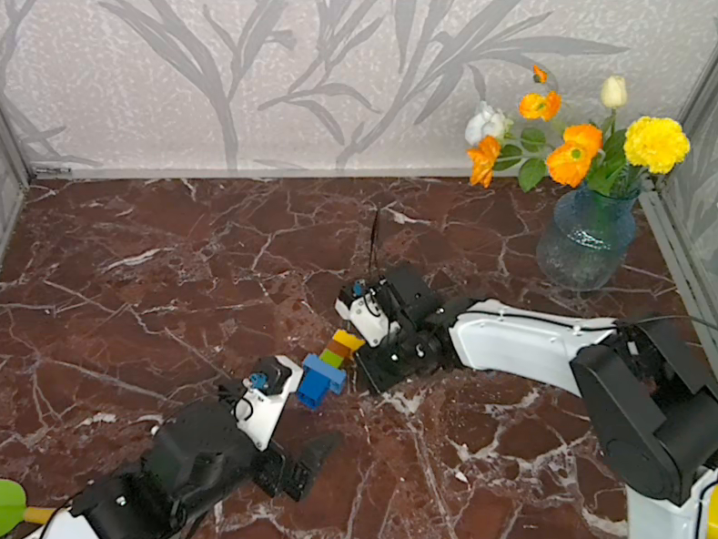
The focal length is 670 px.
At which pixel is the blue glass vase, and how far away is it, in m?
(586, 235), 0.994 m
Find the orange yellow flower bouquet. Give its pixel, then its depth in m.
(611, 158), 0.887 m
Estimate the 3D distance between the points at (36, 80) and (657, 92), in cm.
104.9
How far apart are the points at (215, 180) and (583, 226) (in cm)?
63.6
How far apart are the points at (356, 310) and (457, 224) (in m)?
0.348
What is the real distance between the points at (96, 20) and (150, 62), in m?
0.105
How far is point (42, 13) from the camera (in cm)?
102.2
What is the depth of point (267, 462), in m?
0.696
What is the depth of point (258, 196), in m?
1.211
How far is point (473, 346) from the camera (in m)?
0.686
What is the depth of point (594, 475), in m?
0.885
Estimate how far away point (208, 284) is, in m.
1.082
